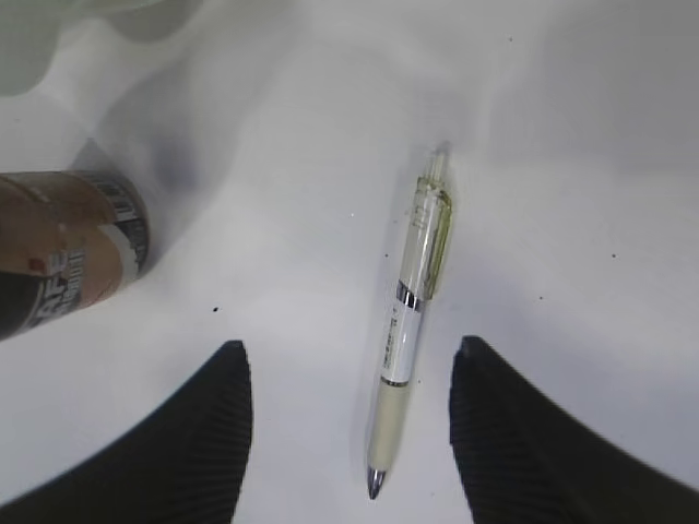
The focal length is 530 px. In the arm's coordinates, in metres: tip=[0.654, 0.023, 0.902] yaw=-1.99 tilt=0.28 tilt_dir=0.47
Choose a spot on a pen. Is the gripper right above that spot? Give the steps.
Pen: at (414, 312)
Spot straight below the gripper: (397, 240)
Offset right in the picture ≈ 0.008 m
Offset up in the picture ≈ -0.027 m
Picture right, in the arm's axes = (cos(yaw), sin(yaw)) = (cos(-1.99), sin(-1.99)) = (-0.407, -0.913)
Picture up, in the arm's axes = (-sin(yaw), cos(yaw)) = (0.913, -0.407)
Move = offset right × picture right + offset up × picture up = 0.008 × (-0.407, -0.913) + (-0.027) × (0.913, -0.407) = (-0.028, 0.004) m
New position = tip + move = (0.654, 0.023) + (-0.028, 0.004) = (0.626, 0.027) m
Length of the move = √((-0.028)² + 0.004²) = 0.028 m
Lined up (within 0.02 m)? 0.028 ≥ 0.02, so no
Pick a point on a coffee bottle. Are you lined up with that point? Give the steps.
Coffee bottle: at (66, 262)
Spot straight below the gripper: (397, 240)
Offset right in the picture ≈ -0.108 m
Offset up in the picture ≈ 0.001 m
Picture right, in the arm's axes = (cos(yaw), sin(yaw)) = (cos(-1.99), sin(-1.99)) = (-0.407, -0.913)
Picture up, in the arm's axes = (-sin(yaw), cos(yaw)) = (0.913, -0.407)
Move = offset right × picture right + offset up × picture up = -0.108 × (-0.407, -0.913) + 0.001 × (0.913, -0.407) = (0.045, 0.098) m
New position = tip + move = (0.654, 0.023) + (0.045, 0.098) = (0.699, 0.121) m
Length of the move = √(0.045² + 0.098²) = 0.108 m
Lined up (within 0.02 m)? 0.108 ≥ 0.02, so no
